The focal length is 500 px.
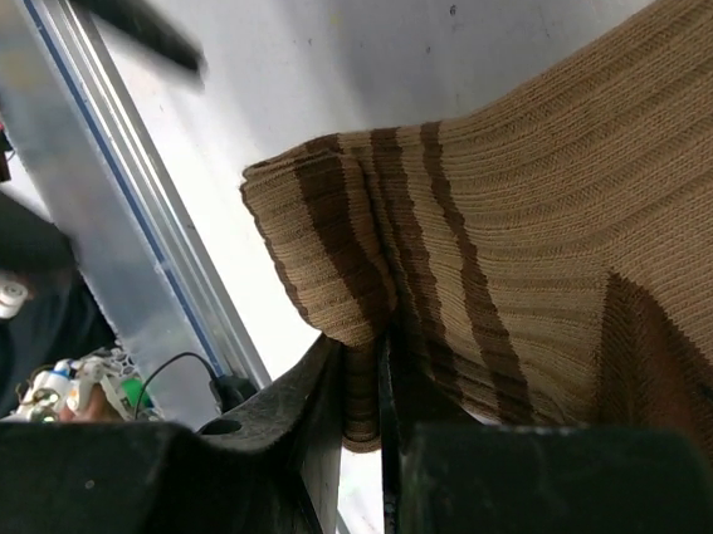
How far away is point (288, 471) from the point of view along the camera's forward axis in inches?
2.46

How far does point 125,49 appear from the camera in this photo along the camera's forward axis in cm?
23.8

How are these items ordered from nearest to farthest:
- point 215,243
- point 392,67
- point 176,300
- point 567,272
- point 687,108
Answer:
point 687,108
point 567,272
point 392,67
point 215,243
point 176,300

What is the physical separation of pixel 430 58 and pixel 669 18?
0.053 meters

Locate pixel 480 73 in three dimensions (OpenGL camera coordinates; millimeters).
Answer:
(25, 39, -98)

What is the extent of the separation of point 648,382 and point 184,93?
200mm

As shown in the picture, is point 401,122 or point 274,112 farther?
point 274,112

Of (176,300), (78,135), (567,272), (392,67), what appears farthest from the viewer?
(78,135)

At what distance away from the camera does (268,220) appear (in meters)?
0.120

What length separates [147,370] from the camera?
62.4 centimetres

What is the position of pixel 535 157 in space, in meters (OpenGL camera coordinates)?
(0.029, 0.018, -0.080)

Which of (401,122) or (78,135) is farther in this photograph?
(78,135)

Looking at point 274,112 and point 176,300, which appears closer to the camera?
point 274,112

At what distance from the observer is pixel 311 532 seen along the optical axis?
0.261 ft

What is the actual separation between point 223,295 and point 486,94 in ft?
0.703

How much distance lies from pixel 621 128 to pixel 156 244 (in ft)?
1.025

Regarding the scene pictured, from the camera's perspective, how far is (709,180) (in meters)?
0.065

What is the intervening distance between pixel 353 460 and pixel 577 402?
166 millimetres

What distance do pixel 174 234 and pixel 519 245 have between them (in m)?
0.250

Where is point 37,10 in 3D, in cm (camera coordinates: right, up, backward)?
(-19.9, 16.0, -31.7)

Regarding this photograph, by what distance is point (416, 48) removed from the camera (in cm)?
10.8

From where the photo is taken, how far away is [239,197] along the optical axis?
210 mm

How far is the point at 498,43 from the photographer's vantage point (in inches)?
3.64
